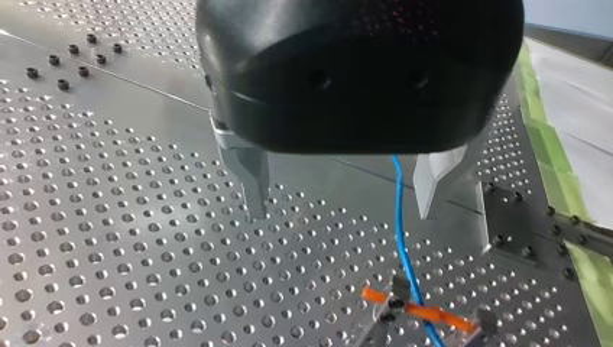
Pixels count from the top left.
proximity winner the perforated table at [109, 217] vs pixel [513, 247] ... perforated table at [109, 217]
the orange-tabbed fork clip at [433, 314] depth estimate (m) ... 0.125
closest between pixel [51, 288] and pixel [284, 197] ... pixel [51, 288]
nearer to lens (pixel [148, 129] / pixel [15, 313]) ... pixel [15, 313]
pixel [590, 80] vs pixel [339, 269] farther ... pixel [590, 80]
